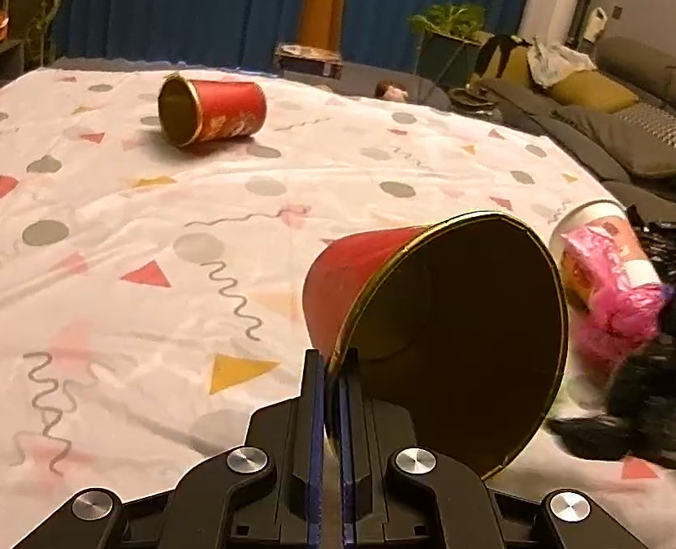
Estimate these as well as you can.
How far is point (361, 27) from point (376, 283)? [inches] 130.3
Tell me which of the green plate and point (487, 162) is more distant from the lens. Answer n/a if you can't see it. n/a
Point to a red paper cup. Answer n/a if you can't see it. (418, 327)
